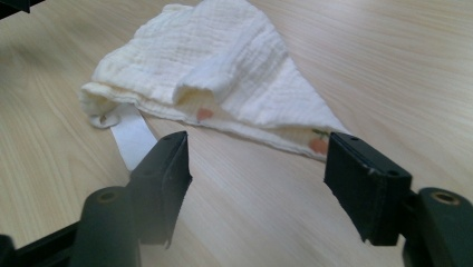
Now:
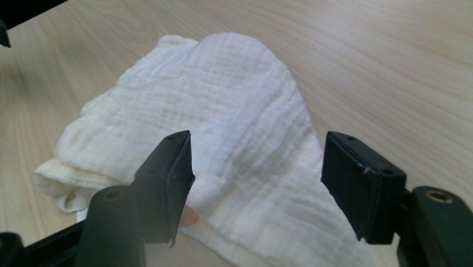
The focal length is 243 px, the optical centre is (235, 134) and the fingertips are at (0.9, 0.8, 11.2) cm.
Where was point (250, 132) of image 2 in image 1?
[246, 50]
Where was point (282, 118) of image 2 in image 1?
[267, 42]
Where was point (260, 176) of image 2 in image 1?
[255, 80]
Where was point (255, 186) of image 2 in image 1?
[252, 87]
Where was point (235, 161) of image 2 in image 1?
[238, 66]
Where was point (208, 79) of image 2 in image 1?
[210, 25]
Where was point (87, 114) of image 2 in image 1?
[114, 54]
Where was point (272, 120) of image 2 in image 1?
[261, 43]
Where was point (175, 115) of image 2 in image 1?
[186, 51]
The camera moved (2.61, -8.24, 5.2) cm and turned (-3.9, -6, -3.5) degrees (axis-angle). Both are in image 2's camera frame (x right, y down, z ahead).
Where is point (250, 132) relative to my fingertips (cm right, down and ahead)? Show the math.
In image 1: (246, 50)
Lens distortion: small
With the camera's turn undone = (246, 50) rotated by (3.9, 6, 3.5) degrees = (278, 32)
Disparity in y = 32 − 132 = -100 px
Pixels from centre = 32 − 134 = -102 px
Depth = (focal length × move down − pixels from centre × move ahead) / disparity = (243 × (-8.24) − (-102) × 5.2) / (-100) = (-2002.32 − (-530.4)) / (-100) = -1471.92 / (-100) = 14.7 cm
Right of the camera = (x − centre x) × depth / focal length = (250 − 235) × 14.7 / 243 = 0.9 cm
Down from the camera = (y − centre y) × depth / focal length = (132 − 134) × 14.7 / 243 = -0.1 cm
From the fingertips = (right, down, depth) − fingertips = (0.9, -0.1, 14.7) − (0.9, 0.8, 11.2) = (0.0, -0.9, 3.5) cm
Is that point where the fingertips would close? no
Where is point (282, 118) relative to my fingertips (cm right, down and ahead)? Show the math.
In image 1: (267, 42)
Lens distortion: small
With the camera's turn undone = (267, 42) rotated by (3.9, 6, 3.5) degrees = (301, 23)
Disparity in y = 23 − 118 = -95 px
Pixels from centre = 23 − 134 = -111 px
Depth = (focal length × move down − pixels from centre × move ahead) / disparity = (243 × (-8.24) − (-111) × 5.2) / (-95) = (-2002.32 − (-577.2)) / (-95) = -1425.12 / (-95) = 15.0 cm
Right of the camera = (x − centre x) × depth / focal length = (282 − 235) × 15.0 / 243 = 2.9 cm
Down from the camera = (y − centre y) × depth / focal length = (118 − 134) × 15.0 / 243 = -1.0 cm
From the fingertips = (right, down, depth) − fingertips = (2.9, -1.0, 15.0) − (0.9, 0.8, 11.2) = (2.0, -1.8, 3.8) cm
Is that point where the fingertips would close? no
